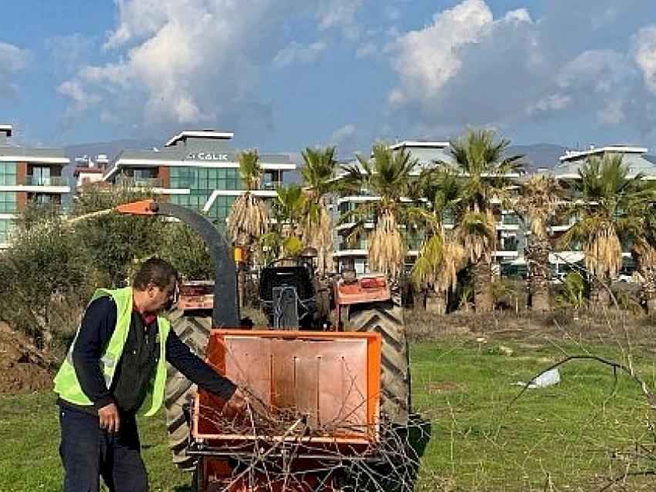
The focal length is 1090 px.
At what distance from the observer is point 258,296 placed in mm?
11184

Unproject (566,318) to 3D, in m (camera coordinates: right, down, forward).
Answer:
(5.19, 1.58, 23.85)

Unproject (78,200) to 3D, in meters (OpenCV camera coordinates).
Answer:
(-8.63, -1.58, 37.51)

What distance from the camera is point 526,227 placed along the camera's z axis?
1464 inches

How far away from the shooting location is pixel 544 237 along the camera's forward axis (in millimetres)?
33563

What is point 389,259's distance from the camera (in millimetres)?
33977

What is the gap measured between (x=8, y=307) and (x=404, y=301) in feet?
60.4

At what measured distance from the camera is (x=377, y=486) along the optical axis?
5584mm

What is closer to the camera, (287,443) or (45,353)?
(287,443)

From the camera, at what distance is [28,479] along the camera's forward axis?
8.93m

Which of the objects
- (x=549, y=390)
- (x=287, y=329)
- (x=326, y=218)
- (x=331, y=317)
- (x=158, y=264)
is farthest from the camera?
(x=326, y=218)

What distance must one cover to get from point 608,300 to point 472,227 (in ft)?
98.4

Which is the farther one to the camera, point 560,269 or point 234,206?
point 234,206

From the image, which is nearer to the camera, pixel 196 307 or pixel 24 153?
pixel 196 307

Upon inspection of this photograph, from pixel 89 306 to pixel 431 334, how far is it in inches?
802

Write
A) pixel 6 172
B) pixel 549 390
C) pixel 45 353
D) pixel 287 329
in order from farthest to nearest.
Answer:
pixel 6 172 → pixel 45 353 → pixel 549 390 → pixel 287 329

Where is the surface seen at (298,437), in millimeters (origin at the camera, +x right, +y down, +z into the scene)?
(-172, 1123, 6408)

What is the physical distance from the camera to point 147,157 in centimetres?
7672

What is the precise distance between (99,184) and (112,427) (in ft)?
127

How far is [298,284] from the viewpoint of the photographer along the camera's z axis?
10.5 m

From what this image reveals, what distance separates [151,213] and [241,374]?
1586mm

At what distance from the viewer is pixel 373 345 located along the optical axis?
7651 mm

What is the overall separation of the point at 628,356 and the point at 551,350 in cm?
1691
